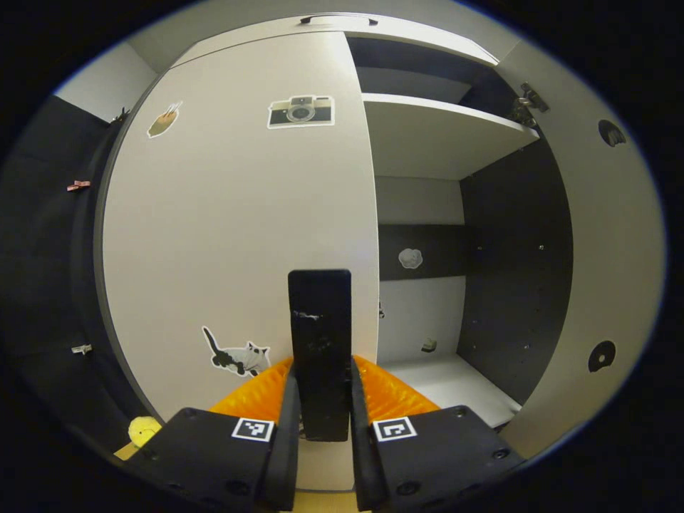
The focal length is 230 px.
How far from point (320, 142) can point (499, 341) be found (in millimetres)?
421

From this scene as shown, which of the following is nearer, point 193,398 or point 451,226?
point 193,398

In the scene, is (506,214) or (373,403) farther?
(506,214)

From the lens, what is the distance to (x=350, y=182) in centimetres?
14.0

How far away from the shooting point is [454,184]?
440mm

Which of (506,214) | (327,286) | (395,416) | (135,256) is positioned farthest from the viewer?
(506,214)

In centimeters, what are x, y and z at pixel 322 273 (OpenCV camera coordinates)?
(-0.9, 0.9, 10.4)

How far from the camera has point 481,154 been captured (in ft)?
0.93

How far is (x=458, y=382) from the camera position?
1.091ft

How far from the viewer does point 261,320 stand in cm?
14.0

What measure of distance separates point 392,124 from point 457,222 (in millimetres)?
305

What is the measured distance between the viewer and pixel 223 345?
0.14m

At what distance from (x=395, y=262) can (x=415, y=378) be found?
273mm

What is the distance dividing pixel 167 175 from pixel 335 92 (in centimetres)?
15.6

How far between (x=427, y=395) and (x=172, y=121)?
0.56 meters

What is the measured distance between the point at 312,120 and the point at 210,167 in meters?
0.09

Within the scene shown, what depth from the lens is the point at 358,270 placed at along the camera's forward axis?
0.14 meters

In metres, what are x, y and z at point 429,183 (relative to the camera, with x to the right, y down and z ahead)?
(0.191, -0.177, 0.442)

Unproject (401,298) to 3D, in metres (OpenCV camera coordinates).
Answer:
(0.125, 0.097, 0.456)

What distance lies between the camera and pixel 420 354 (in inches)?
18.10

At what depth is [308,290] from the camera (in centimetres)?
10.3

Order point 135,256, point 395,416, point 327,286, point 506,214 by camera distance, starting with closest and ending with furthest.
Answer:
point 395,416 → point 327,286 → point 135,256 → point 506,214

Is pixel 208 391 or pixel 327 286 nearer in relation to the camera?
pixel 327 286
